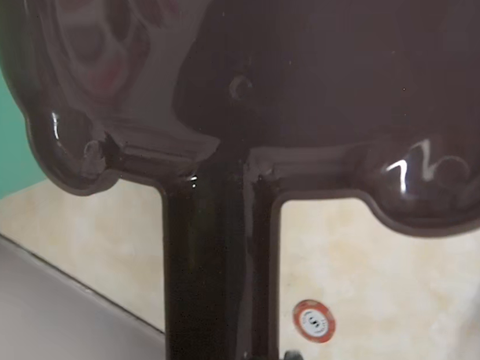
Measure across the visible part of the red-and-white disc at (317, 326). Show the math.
True size ~ 4.3 cm
Edges: (300, 301), (327, 341)
Apparent size = sqrt((327 - 300)**2 + (341 - 301)**2) = 48 px
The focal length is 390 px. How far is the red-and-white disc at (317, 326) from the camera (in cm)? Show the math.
Distance from the camera = focal length * true size / apparent size = 390 * 4.3 / 48 = 34.9 cm
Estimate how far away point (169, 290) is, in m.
0.092
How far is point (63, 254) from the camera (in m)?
0.491
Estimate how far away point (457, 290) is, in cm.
29.6
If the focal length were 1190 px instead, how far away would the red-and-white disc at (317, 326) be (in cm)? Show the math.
Distance from the camera = focal length * true size / apparent size = 1190 * 4.3 / 48 = 106.6 cm
